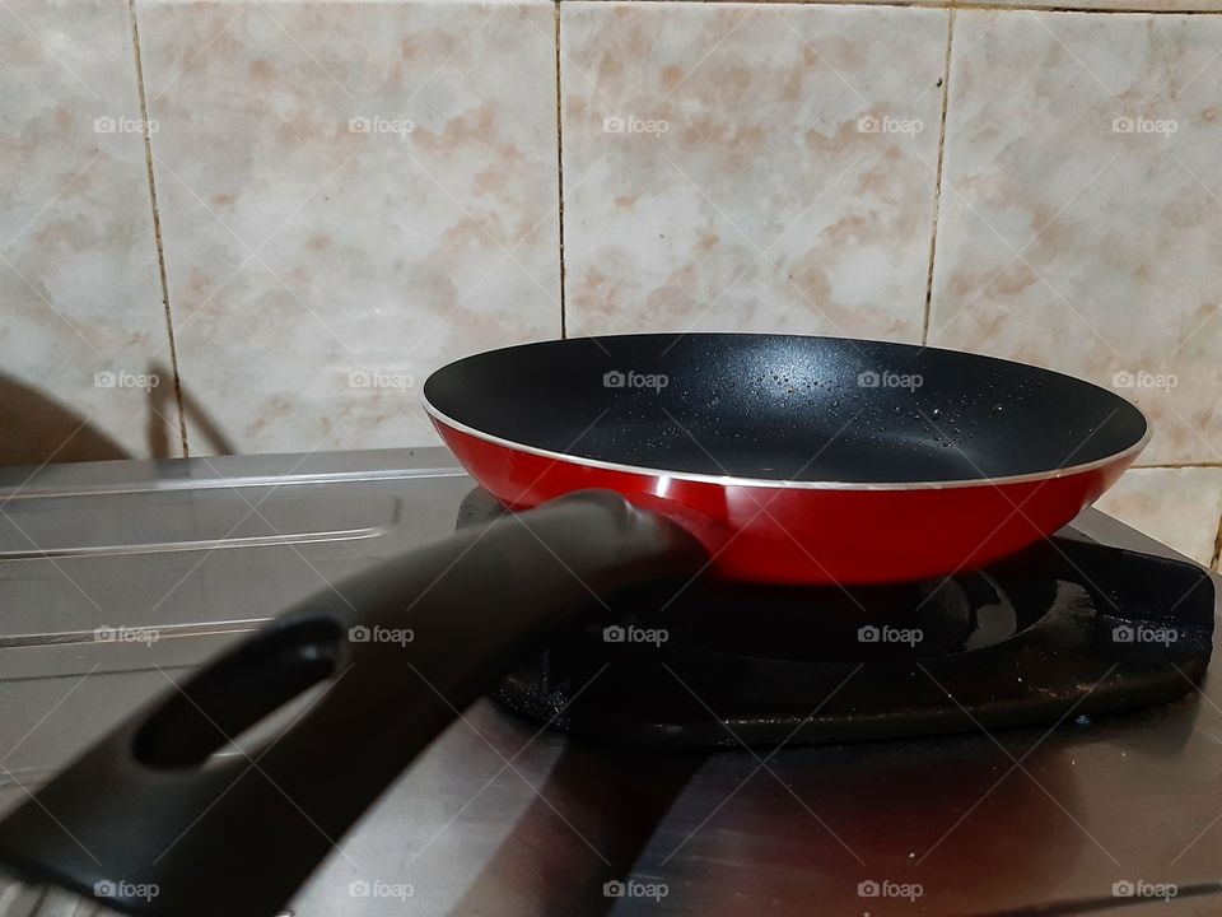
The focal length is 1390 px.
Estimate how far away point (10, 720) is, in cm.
38.2
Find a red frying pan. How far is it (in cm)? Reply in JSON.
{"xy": [796, 446], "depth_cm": 54.4}
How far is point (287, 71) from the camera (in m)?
0.570
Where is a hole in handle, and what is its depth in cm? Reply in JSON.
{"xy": [237, 693], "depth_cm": 26.4}
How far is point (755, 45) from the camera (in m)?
0.596
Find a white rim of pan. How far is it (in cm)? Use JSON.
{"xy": [782, 485], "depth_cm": 35.0}
